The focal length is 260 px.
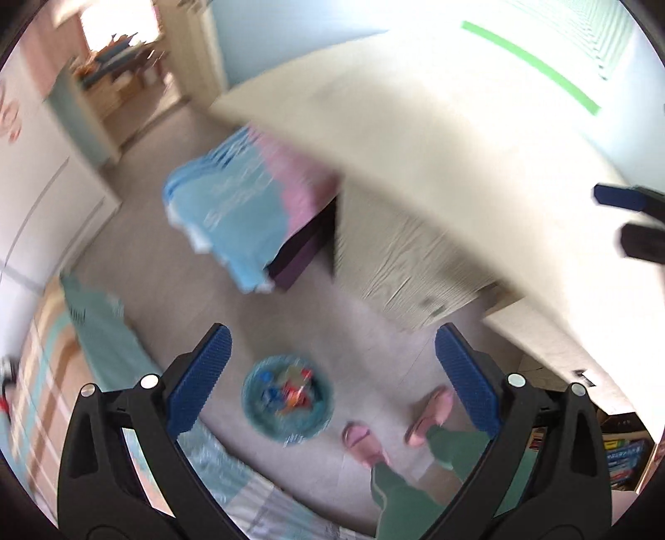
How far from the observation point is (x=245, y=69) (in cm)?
111.4

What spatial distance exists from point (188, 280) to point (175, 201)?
18.43 inches

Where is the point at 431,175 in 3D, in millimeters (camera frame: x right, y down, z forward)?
(104, -92, 251)

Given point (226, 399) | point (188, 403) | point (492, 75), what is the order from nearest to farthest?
point (188, 403) < point (492, 75) < point (226, 399)

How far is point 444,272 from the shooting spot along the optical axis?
430mm

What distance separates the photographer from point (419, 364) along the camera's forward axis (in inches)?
32.99

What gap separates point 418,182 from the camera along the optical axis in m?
0.25

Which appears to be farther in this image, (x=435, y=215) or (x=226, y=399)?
(x=226, y=399)

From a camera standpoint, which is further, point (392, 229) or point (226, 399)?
point (226, 399)

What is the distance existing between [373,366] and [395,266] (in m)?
0.47

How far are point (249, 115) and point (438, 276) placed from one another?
418mm

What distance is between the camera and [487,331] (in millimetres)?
876

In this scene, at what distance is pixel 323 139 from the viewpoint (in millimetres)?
268

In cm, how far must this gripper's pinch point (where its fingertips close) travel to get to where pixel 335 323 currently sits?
79.7

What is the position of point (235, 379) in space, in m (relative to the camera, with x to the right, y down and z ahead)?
(-0.361, 0.432, 0.805)

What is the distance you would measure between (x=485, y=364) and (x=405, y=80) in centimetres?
45.3

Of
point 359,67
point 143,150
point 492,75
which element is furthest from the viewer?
point 143,150

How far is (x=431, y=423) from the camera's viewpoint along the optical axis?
0.70 metres

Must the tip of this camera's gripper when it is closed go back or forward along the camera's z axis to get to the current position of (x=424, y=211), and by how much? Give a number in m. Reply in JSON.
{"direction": "forward", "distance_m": 0.105}

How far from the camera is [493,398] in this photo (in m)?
0.06

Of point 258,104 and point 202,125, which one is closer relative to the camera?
point 258,104

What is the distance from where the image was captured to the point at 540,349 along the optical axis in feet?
1.04

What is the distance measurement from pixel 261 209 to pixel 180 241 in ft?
2.31

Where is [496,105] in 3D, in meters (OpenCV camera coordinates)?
(0.309, -0.297, 0.348)

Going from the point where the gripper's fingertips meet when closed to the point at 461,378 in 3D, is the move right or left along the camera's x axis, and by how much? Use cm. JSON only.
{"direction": "right", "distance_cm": 5.0}

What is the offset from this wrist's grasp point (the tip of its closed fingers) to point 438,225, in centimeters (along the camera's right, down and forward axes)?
(10.2, -6.9, 10.4)

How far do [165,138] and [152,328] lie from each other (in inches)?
54.91
